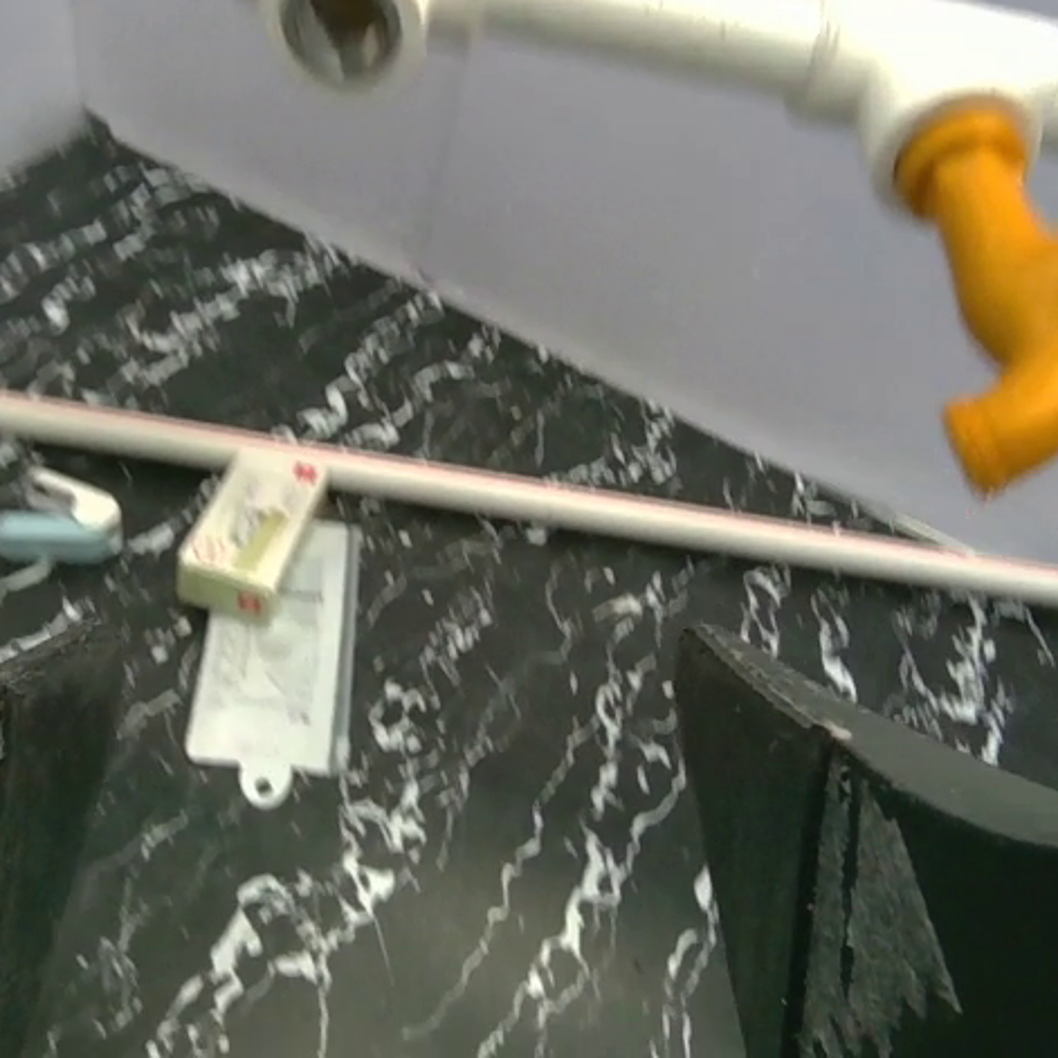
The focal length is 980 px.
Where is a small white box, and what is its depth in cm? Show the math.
Location: (263, 508)
Opposite edges: (205, 511), (295, 551)
Size in the image = √((295 - 205)² + (551 - 511)²) = 98 px
True size ≈ 5.8 cm
Depth = focal length × true size / size in the image = 980 × 5.8 / 98 = 58.0 cm
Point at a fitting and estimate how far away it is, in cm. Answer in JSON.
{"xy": [924, 52], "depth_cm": 23.7}
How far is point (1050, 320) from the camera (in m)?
0.19
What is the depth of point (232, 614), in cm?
54.7
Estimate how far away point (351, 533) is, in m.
0.62
